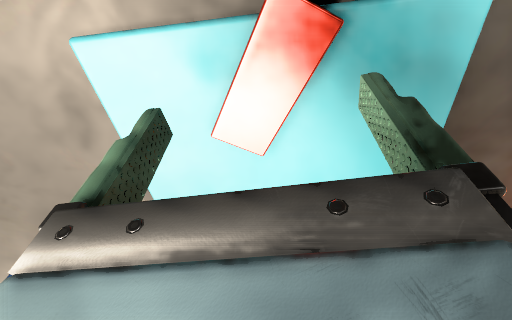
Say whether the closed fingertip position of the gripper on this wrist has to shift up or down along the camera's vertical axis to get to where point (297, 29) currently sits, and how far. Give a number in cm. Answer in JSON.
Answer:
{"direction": "up", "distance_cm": 5.2}

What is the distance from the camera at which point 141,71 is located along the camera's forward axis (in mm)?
196

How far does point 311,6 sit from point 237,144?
0.376 feet

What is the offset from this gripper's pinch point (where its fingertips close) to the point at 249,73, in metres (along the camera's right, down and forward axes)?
(-0.006, -0.031, 0.034)

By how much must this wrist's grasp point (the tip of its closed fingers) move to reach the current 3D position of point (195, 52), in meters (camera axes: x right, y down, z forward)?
(-0.044, -0.046, 0.035)

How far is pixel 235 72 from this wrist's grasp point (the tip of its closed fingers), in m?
0.054

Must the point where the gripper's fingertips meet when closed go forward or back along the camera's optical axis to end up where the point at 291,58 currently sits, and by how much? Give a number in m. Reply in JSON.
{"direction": "forward", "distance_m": 0.026}

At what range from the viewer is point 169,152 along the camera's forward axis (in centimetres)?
24.4

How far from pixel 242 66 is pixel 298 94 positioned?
0.148 ft

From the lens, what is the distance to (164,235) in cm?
6.3

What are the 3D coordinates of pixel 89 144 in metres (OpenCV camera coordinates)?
(-0.161, -0.015, 0.253)

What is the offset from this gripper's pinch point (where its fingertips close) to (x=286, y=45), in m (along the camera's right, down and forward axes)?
(0.019, -0.045, 0.021)

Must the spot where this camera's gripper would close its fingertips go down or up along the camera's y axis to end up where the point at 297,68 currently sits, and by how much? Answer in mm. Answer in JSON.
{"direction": "up", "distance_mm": 33}

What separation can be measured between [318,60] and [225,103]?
0.241 feet

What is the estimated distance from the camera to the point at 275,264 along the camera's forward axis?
5.1 cm

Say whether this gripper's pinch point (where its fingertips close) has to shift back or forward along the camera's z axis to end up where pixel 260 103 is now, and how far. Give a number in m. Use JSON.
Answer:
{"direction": "forward", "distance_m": 0.049}

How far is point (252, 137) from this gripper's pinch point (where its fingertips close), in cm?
7.0

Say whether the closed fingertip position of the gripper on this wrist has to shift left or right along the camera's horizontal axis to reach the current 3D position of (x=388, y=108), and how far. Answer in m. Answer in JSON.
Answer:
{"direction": "right", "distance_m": 0.053}

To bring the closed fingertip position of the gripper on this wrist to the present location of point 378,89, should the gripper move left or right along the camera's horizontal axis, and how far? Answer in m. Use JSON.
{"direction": "right", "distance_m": 0.055}

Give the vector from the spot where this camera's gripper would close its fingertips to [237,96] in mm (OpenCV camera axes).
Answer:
(-15, -17, 46)
